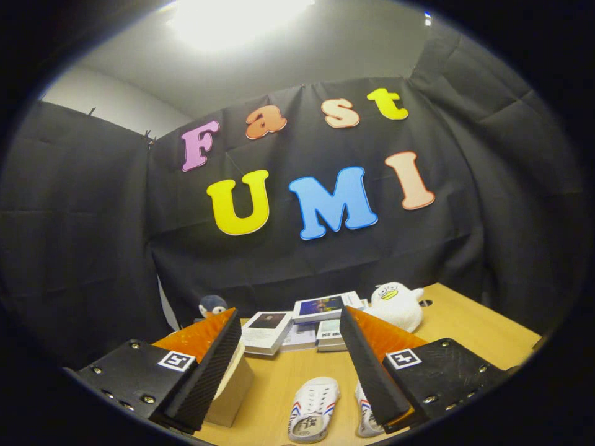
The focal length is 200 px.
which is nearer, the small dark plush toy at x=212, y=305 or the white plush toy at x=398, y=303 Pretty sure it's the white plush toy.
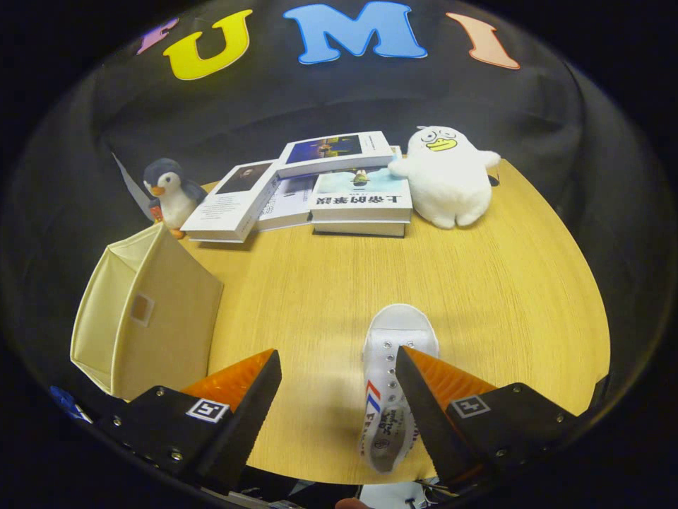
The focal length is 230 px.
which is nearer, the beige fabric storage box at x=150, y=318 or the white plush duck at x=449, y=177 Pretty sure it's the beige fabric storage box.
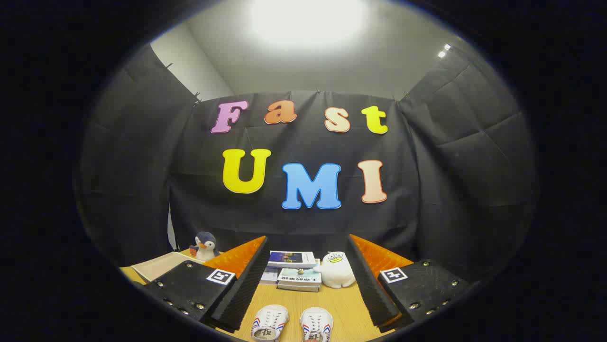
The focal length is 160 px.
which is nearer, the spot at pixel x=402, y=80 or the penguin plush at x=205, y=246 Pretty sure it's the penguin plush at x=205, y=246.
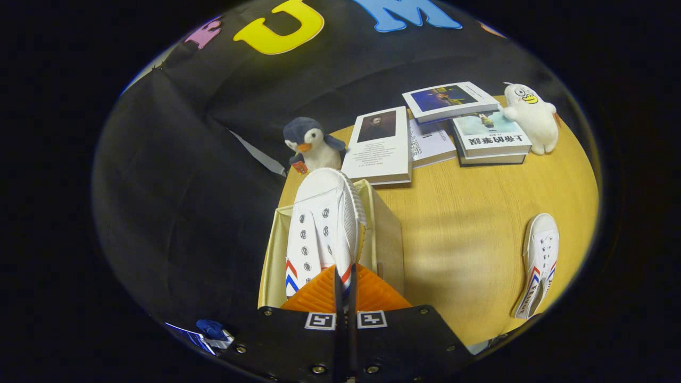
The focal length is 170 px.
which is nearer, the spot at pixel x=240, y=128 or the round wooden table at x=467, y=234 Pretty sure it's the round wooden table at x=467, y=234.
